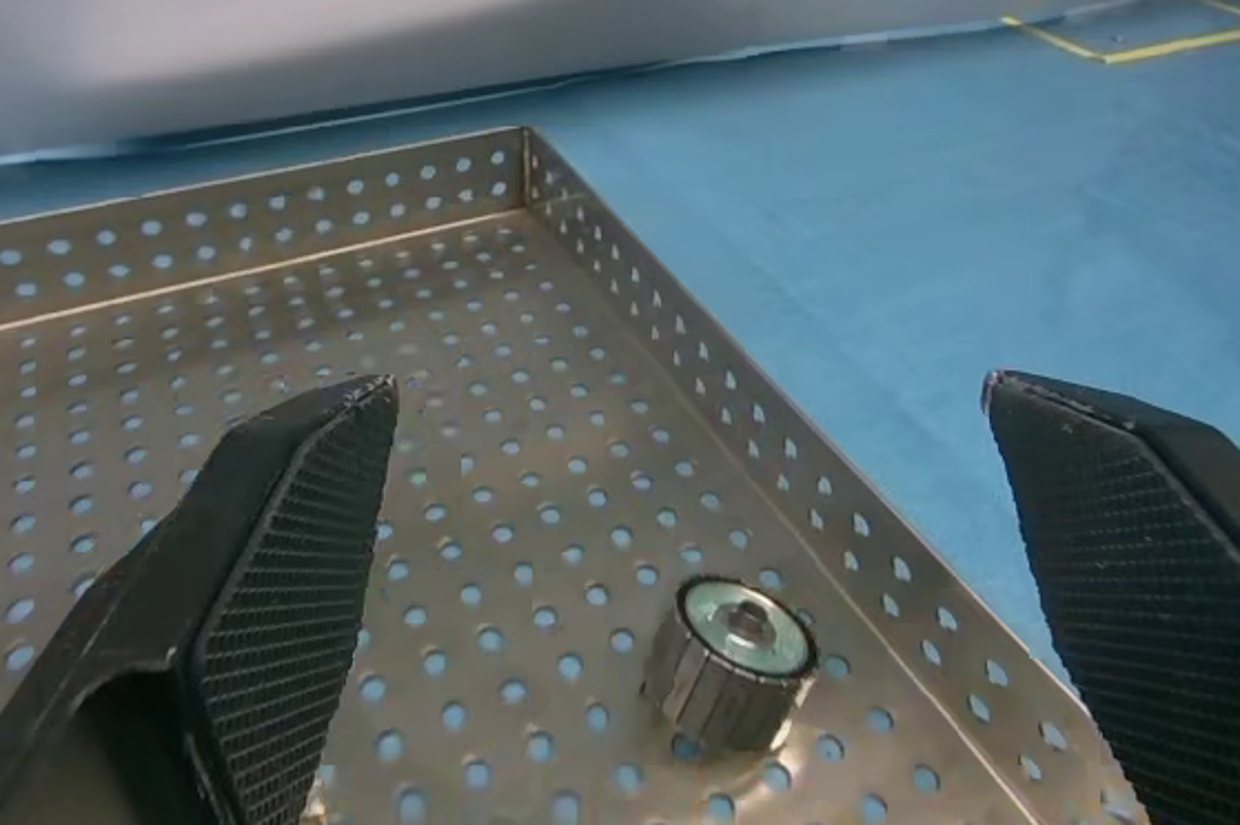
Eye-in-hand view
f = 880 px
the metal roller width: 0.036 metres.
